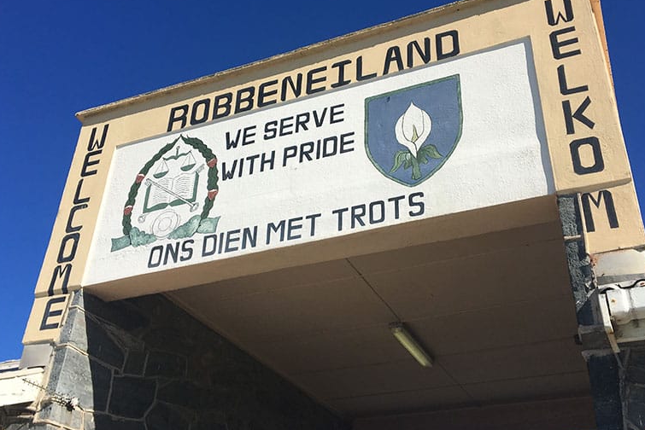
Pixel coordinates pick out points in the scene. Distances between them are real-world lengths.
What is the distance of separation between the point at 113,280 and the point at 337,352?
2.45m

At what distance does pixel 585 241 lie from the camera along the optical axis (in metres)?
3.45

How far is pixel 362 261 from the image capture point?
16.4 feet

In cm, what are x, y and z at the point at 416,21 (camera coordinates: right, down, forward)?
(69, -142, 484)

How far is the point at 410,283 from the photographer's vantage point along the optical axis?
528cm

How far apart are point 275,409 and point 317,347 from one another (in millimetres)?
914

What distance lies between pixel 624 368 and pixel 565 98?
1675 mm

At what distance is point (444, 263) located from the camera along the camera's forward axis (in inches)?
196

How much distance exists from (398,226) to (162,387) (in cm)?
257

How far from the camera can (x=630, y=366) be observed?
3.12 m

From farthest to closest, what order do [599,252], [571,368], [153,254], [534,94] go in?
[571,368] > [153,254] > [534,94] > [599,252]

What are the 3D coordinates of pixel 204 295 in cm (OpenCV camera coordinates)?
(-99, 68, 562)

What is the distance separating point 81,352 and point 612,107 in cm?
389

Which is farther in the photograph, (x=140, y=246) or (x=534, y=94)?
(x=140, y=246)

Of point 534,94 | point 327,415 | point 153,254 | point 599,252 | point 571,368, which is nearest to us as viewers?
point 599,252

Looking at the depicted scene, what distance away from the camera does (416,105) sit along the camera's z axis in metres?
4.46

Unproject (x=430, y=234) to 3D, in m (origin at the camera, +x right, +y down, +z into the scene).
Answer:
(0.68, 0.12, 4.15)

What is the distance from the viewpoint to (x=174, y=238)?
15.9ft

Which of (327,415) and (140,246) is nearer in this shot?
(140,246)

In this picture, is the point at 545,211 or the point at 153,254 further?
the point at 153,254

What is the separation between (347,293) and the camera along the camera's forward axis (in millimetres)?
5471

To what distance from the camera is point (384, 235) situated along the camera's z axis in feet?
13.8

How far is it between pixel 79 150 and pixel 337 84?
2.43 metres
